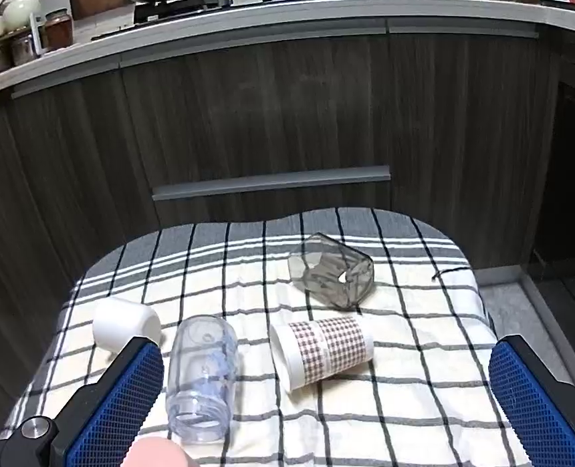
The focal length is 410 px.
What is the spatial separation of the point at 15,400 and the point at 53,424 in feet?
3.490

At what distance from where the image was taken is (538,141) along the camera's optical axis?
0.846 m

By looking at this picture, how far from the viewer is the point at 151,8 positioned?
36.80 inches

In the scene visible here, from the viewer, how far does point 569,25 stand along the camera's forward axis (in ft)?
1.933

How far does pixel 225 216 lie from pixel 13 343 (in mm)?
660

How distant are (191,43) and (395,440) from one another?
2.608ft

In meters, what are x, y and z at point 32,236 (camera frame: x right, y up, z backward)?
(-0.714, -0.013, -0.993)

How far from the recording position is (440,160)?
898mm

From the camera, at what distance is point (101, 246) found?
3.556 ft

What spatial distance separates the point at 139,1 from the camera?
0.947 meters

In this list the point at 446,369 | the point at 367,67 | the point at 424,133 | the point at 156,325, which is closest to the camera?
the point at 446,369

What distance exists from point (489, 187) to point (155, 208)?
0.836m

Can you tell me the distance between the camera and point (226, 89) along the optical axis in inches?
32.98

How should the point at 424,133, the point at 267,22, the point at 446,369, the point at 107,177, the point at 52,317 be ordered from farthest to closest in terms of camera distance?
the point at 52,317 > the point at 107,177 > the point at 424,133 > the point at 267,22 > the point at 446,369

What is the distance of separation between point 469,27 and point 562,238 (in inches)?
20.75

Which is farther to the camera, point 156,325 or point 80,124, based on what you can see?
point 80,124

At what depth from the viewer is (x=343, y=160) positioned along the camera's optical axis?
916mm

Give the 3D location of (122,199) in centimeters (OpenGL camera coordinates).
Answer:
(-42.3, 8.5, -99.7)

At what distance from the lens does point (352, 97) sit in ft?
2.734

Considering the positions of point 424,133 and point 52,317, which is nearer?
point 424,133

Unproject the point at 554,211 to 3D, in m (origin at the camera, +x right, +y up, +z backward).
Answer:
(0.636, 0.050, -0.838)

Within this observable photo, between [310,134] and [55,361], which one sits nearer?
[55,361]

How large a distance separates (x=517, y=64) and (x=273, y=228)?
64.7cm
